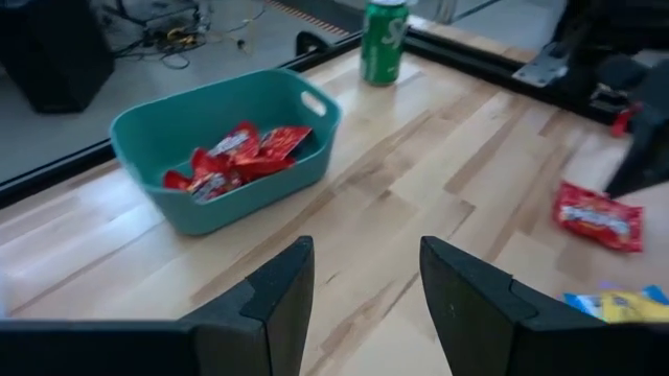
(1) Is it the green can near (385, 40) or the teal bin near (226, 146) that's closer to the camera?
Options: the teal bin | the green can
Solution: the teal bin
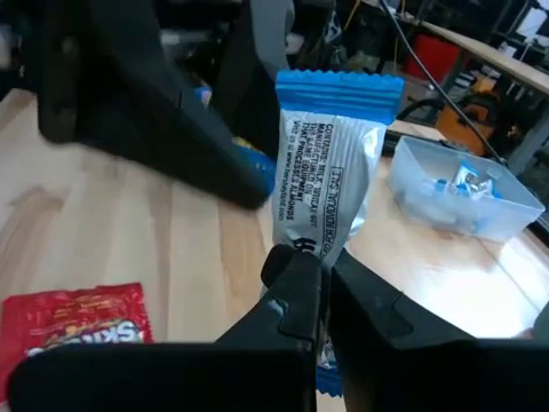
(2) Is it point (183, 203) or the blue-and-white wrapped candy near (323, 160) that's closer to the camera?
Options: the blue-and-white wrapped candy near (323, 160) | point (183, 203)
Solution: the blue-and-white wrapped candy near (323, 160)
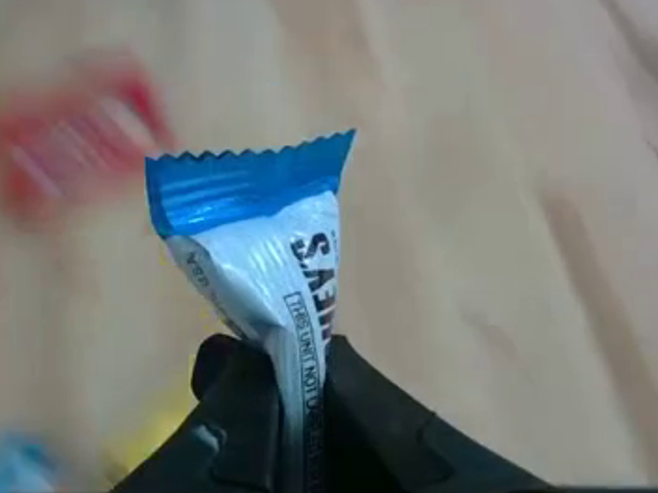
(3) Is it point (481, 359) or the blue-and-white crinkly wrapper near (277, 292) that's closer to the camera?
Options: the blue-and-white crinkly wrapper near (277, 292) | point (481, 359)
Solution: the blue-and-white crinkly wrapper near (277, 292)
